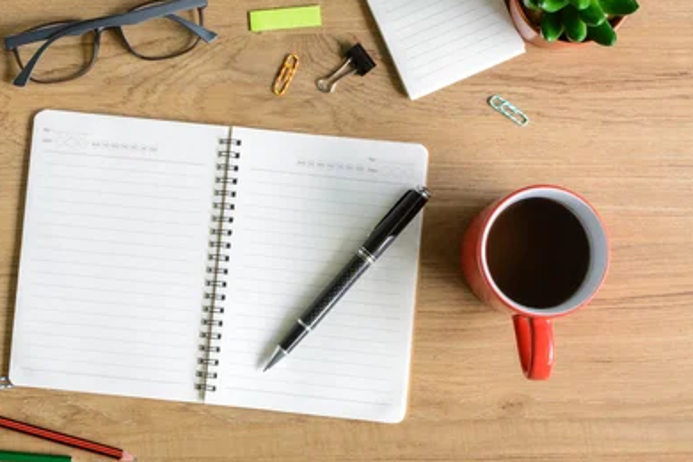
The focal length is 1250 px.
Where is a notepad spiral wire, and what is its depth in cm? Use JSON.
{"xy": [217, 263], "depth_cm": 82.0}
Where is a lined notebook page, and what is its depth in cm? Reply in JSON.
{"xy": [302, 260], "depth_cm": 81.9}
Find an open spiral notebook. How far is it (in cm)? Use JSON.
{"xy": [212, 263], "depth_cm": 82.1}
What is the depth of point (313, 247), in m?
0.819
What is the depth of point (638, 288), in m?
0.816
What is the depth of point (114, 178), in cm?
82.4
